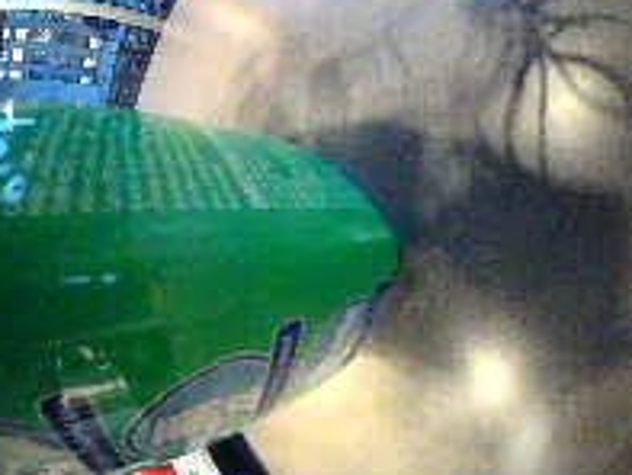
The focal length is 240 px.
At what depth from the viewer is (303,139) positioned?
101 millimetres

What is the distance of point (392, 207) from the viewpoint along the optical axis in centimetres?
7.6

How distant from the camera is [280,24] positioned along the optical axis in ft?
0.360

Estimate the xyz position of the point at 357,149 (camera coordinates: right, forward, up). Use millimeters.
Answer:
(15, 84, 32)

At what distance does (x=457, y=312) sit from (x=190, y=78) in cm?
28.4

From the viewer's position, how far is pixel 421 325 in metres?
0.071

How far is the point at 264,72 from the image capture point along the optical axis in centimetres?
11.9

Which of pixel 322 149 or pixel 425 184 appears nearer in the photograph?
pixel 425 184

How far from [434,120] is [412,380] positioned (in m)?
0.084

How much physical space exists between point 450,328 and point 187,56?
13.34 inches

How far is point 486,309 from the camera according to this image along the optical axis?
0.192 ft

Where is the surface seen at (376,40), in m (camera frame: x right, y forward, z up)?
(0.025, 0.075, 0.076)

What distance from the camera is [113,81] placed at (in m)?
1.993

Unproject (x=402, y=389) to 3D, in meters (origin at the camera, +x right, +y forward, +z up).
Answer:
(0.031, 0.074, -0.053)

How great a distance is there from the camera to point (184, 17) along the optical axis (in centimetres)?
25.1

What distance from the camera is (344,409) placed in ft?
0.295

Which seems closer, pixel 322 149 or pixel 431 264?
pixel 431 264

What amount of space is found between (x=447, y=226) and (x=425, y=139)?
0.027 m

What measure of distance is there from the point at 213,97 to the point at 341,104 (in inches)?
5.06

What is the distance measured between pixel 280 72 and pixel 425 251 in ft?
0.367
